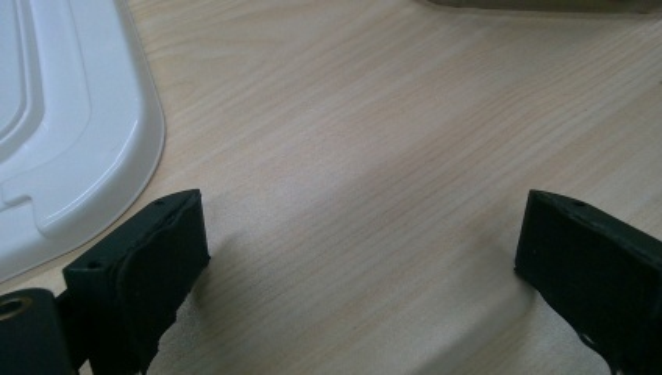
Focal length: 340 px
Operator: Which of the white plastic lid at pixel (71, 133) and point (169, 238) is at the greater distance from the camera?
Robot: The white plastic lid at pixel (71, 133) is the more distant one.
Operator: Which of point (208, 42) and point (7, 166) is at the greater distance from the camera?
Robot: Point (208, 42) is the more distant one.
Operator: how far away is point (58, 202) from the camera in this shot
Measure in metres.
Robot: Depth: 0.095m.
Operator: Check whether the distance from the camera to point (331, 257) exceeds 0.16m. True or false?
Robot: false
